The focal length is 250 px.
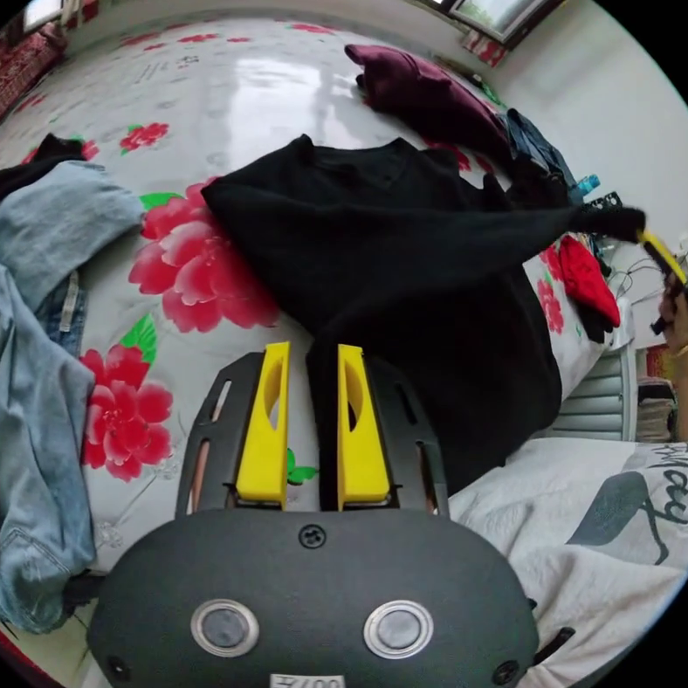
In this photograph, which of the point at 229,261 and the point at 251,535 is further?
the point at 229,261

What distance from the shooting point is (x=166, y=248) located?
0.662 feet

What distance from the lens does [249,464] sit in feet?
0.21

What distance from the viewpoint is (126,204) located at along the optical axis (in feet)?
0.53

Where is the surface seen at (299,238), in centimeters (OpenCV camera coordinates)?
(-4.2, -10.4, 22.7)

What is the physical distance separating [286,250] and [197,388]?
0.15 m

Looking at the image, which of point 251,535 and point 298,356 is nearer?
point 251,535

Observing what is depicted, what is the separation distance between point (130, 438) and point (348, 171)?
15.84 inches

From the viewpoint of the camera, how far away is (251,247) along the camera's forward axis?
0.22 metres

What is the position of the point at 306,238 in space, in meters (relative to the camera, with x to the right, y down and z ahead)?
(-0.035, -0.104, 0.227)

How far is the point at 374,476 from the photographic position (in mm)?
66

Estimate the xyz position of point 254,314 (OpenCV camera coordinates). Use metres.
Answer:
(-0.085, -0.028, 0.222)

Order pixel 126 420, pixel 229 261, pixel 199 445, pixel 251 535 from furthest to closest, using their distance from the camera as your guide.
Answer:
1. pixel 229 261
2. pixel 126 420
3. pixel 199 445
4. pixel 251 535

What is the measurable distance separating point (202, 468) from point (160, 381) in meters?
0.17

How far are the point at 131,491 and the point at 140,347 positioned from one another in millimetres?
138

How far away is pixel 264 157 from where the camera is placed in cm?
25.1

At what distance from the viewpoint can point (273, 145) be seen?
10.87 inches

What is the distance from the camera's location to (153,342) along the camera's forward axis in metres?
0.18

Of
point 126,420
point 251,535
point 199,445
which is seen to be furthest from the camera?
point 126,420

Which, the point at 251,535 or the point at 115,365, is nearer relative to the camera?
the point at 251,535

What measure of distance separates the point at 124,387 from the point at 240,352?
120 mm

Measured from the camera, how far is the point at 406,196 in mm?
316

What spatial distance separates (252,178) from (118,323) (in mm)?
216
